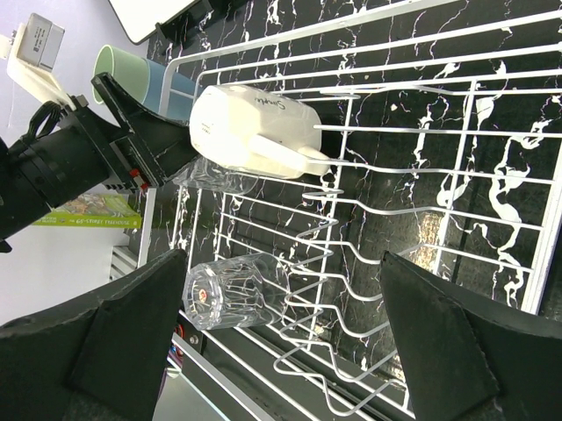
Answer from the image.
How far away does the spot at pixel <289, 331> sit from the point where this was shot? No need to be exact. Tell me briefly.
It's 16 inches away.
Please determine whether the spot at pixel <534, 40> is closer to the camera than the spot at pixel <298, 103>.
Yes
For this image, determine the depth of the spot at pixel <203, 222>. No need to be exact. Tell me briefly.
The depth is 21 inches.
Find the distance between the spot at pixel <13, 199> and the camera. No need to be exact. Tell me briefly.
10 inches or so.
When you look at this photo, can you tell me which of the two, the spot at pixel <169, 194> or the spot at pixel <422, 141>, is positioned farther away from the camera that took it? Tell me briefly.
That's the spot at pixel <169, 194>.
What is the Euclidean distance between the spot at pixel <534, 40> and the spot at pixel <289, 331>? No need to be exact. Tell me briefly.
They're about 14 inches apart.
